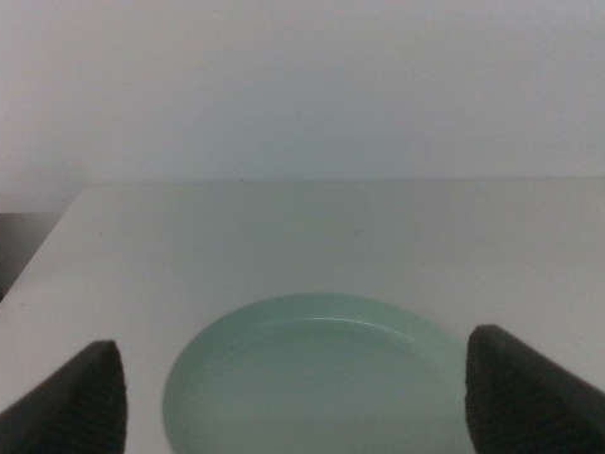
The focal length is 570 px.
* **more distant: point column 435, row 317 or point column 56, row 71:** point column 56, row 71
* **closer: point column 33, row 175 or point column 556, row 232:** point column 556, row 232
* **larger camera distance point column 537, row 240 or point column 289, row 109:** point column 289, row 109
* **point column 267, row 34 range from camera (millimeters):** 579
